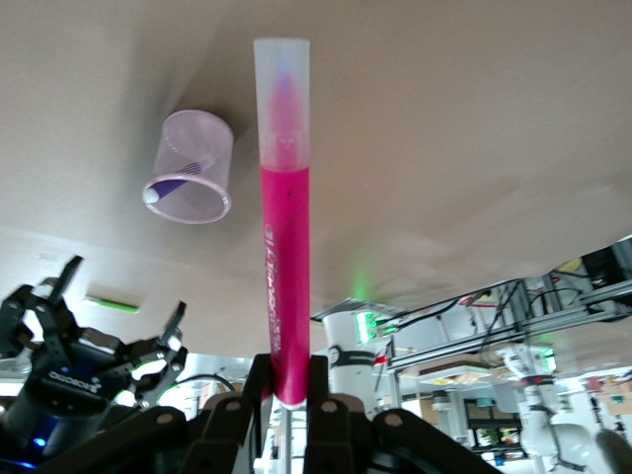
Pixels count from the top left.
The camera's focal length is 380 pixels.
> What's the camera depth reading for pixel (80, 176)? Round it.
Around 51 centimeters.
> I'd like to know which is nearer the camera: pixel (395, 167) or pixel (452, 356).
Pixel (395, 167).
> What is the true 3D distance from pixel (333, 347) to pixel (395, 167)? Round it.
Around 62 centimeters.
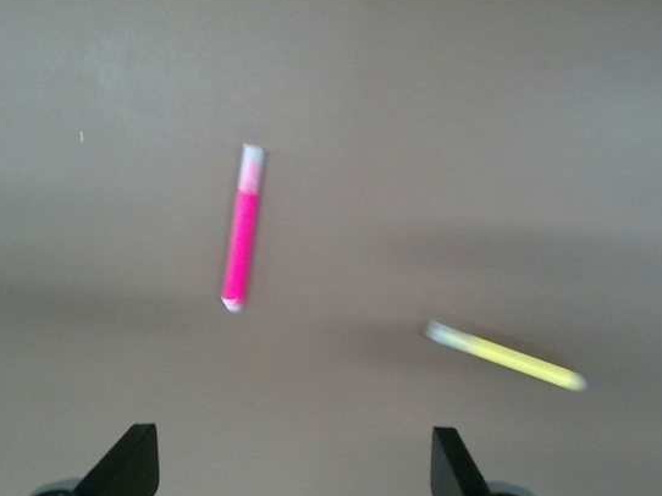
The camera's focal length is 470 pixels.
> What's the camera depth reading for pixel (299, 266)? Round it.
Around 40 centimeters.
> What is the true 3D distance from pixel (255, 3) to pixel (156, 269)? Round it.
Around 22 centimeters.
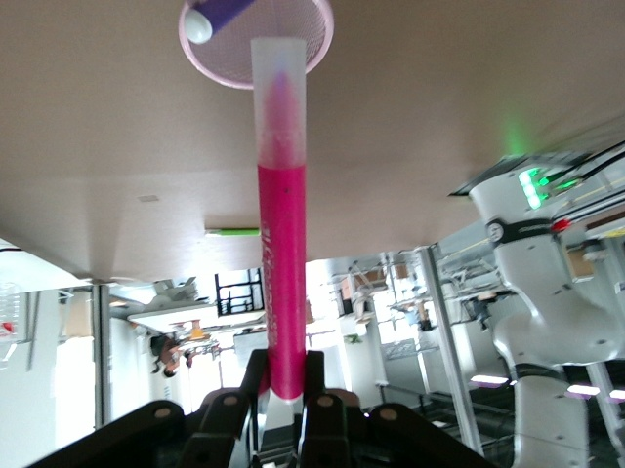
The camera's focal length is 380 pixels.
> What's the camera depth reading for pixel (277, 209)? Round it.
Around 11 centimeters.
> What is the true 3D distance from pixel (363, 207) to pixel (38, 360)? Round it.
Around 268 centimeters.
